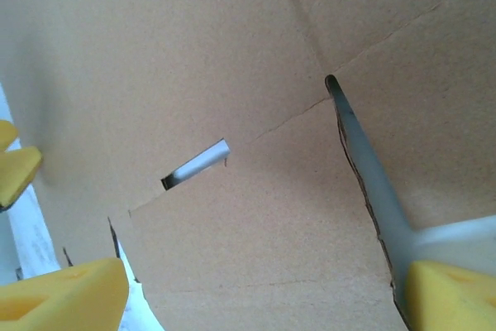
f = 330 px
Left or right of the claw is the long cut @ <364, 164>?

Right.

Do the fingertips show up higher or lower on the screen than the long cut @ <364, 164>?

Lower.

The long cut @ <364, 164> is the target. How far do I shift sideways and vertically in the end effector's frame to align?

Right by 29 mm and up by 27 mm.

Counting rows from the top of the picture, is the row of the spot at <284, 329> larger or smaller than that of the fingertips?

Larger.

